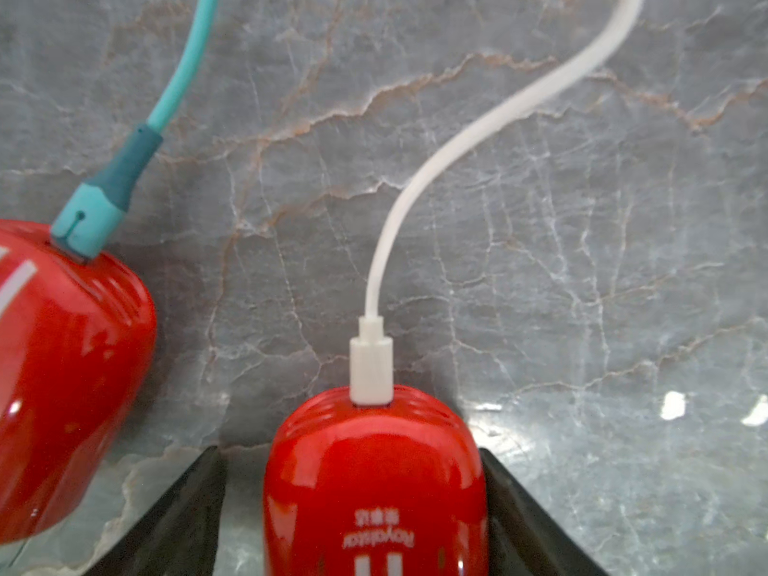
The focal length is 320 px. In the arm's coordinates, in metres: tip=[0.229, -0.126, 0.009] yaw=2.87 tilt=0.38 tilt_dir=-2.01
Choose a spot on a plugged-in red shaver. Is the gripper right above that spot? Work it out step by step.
Plugged-in red shaver: at (373, 488)
Where the gripper would land: (348, 466)
Offset right in the picture ~ 0.003 m
Offset up in the picture ~ 0.015 m, ignoring height (the point only appears below the landing spot because of the viewpoint)
Picture right, in the arm's axes = (cos(yaw), sin(yaw)) = (cos(2.87), sin(2.87)) = (-0.963, 0.268)
Picture up, in the arm's axes = (-sin(yaw), cos(yaw)) = (-0.268, -0.963)
Move = offset right * picture right + offset up * picture up = 0.003 * (-0.963, 0.268) + 0.015 * (-0.268, -0.963) = (-0.007, -0.014) m
Target = tip + move = (0.229, -0.126) + (-0.007, -0.014) = (0.222, -0.140) m
Length of the move = sqrt((-0.007)**2 + (-0.014)**2) = 0.016 m
Lined up (within 0.02 m)? 0.016 < 0.02, so yes
